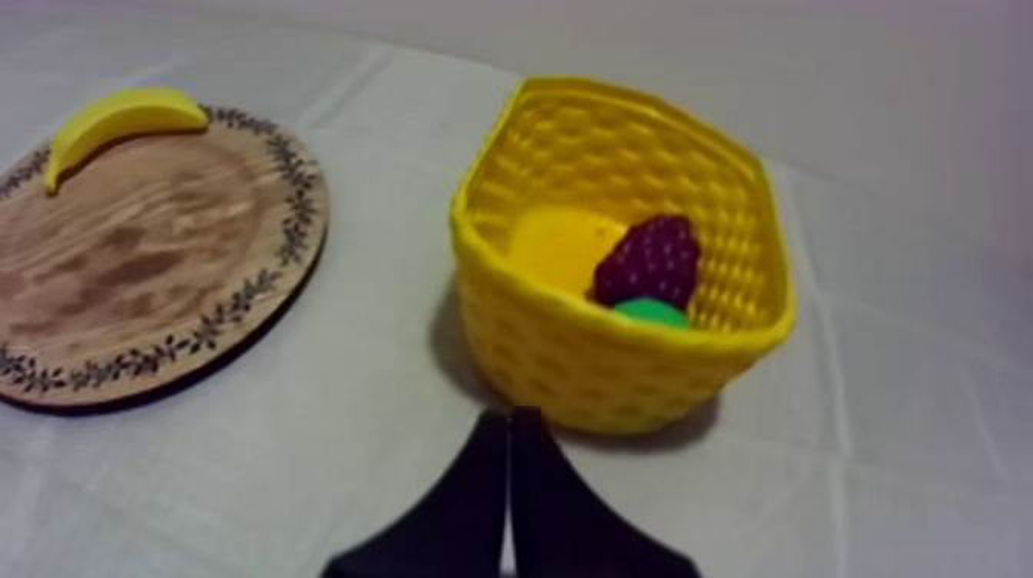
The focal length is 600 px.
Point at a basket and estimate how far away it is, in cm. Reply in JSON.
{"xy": [597, 149], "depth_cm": 43.4}
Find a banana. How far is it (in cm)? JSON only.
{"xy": [142, 111], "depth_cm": 39.9}
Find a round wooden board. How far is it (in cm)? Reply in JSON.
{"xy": [156, 260], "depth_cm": 34.1}
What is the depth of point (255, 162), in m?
0.42
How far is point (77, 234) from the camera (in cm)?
33.9
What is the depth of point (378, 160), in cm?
46.9
